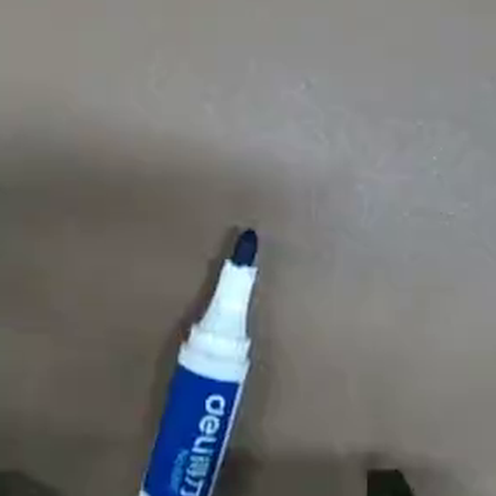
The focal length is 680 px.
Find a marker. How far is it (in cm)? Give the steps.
Location: (192, 449)
Opposite edges: (155, 438), (223, 457)
Apparent size = √((223 - 155)² + (457 - 438)²) = 71 px
Real size ≈ 1.5 cm
Distance = focal length × real size / apparent size = 680 × 1.5 / 71 = 14.4 cm
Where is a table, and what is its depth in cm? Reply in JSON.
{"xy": [444, 30], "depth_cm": 14.3}
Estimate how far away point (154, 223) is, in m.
0.145
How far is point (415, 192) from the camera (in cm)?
14.5
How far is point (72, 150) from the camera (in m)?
0.143
